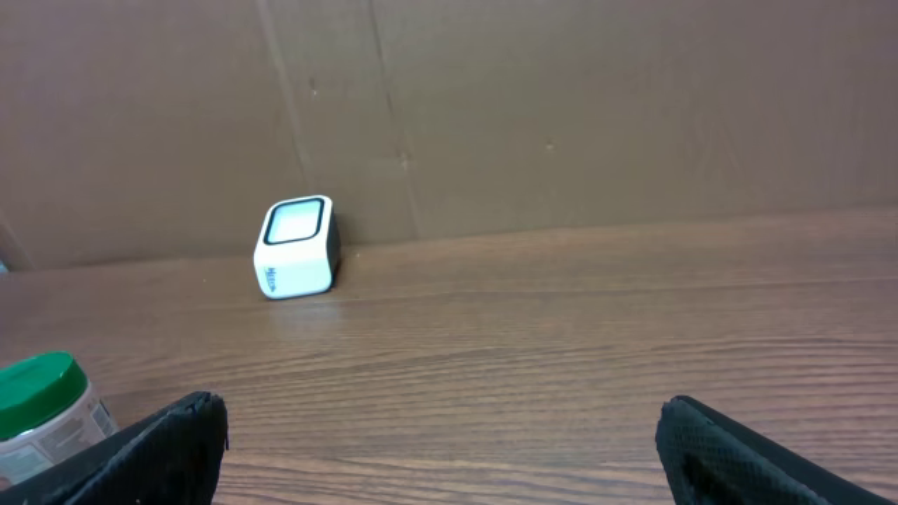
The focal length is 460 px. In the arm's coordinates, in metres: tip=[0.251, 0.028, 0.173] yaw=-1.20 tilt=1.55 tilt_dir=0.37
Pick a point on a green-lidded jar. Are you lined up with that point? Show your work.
Green-lidded jar: pixel (58, 421)
Spot straight below the gripper: below the picture
Gap right in the picture: about -0.297 m
Gap up in the picture: about 0.163 m
Picture right, in the arm's axes = (cos(yaw), sin(yaw)) = (cos(-1.20), sin(-1.20)) = (0.362, -0.932)
Picture up, in the arm's axes = (-sin(yaw), cos(yaw)) = (0.932, 0.362)
Move = gap right * picture right + gap up * picture up = -0.297 * (0.362, -0.932) + 0.163 * (0.932, 0.362) = (0.044, 0.336) m
New position = tip + move = (0.251, 0.028) + (0.044, 0.336) = (0.295, 0.364) m
Length of the move = sqrt(0.044^2 + 0.336^2) = 0.339 m
Lined up (within 0.02 m)? 0.339 >= 0.02, so no
